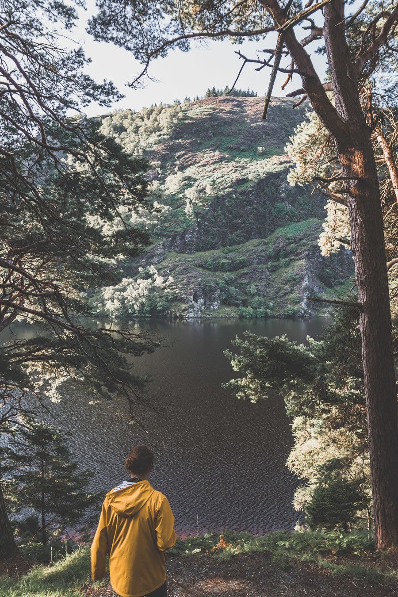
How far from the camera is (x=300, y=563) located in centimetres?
383

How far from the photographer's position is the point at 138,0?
15.2 ft

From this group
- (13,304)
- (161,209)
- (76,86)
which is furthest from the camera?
(161,209)

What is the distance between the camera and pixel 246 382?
6402 millimetres

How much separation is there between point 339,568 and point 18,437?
17344 mm

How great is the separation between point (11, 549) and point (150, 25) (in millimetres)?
8334

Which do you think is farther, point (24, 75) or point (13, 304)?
point (24, 75)

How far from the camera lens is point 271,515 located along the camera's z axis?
11516 mm

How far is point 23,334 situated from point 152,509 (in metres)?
43.3

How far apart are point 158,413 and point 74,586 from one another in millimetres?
2468

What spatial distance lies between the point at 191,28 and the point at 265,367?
5383 millimetres

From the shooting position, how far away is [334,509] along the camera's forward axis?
252 inches

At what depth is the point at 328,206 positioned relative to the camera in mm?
9023

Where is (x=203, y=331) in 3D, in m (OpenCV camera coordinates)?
(0.59, 4.62, 47.38)

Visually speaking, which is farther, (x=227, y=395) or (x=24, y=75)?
(x=227, y=395)

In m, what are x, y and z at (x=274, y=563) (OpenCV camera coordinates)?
(0.88, 3.08, 3.93)

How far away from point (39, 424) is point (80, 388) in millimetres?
1839

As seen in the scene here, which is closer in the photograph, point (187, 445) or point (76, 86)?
point (76, 86)

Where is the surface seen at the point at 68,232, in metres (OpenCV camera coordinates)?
(-2.31, -1.16, 5.96)

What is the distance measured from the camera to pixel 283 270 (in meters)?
78.1

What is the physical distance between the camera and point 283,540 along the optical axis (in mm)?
5066

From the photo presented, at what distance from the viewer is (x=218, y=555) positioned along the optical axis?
446cm

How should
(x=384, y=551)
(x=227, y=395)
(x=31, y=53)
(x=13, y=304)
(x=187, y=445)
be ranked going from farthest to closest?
(x=227, y=395)
(x=187, y=445)
(x=31, y=53)
(x=384, y=551)
(x=13, y=304)
